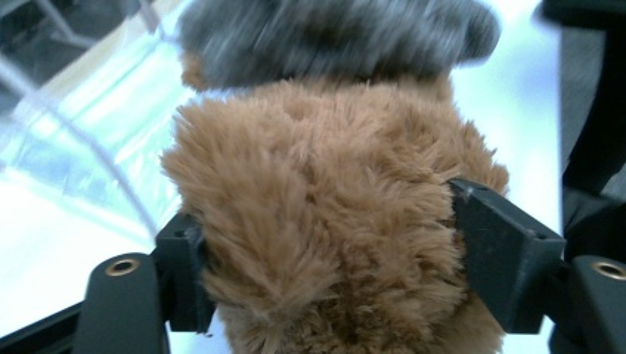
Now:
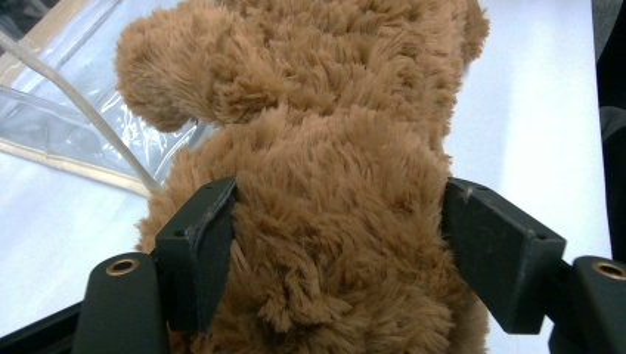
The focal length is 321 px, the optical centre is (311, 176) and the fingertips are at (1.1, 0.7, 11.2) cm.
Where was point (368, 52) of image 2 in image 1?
[345, 163]
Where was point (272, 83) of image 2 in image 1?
[283, 175]
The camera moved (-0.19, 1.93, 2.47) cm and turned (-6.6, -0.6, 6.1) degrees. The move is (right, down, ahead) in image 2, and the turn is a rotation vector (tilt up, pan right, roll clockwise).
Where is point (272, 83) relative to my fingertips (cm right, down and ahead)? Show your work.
In image 1: (283, 175)
Lens distortion: small
Corrected for the turn = (283, 175) rotated by (6.6, 0.6, -6.1) degrees = (284, 141)
Shift in y = 141 - 83 = 58 px
Pixels from centre = 141 - 176 = -35 px
Depth = (focal length × move down - pixels from centre × move ahead) / shift = (321 × 1.93 - (-35) × 2.47) / 58 = (619.53 - (-86.45)) / 58 = 705.98 / 58 = 12.2 cm
Right of the camera = (x - centre x) × depth / focal length = (272 - 311) × 12.2 / 321 = -1.5 cm
Down from the camera = (y - centre y) × depth / focal length = (83 - 176) × 12.2 / 321 = -3.5 cm
Offset = (right, down, depth) - fingertips = (-1.5, -3.5, 12.2) - (1.1, 0.7, 11.2) = (-2.6, -4.2, 1.0) cm
Would closing now pinch that exact spot? no
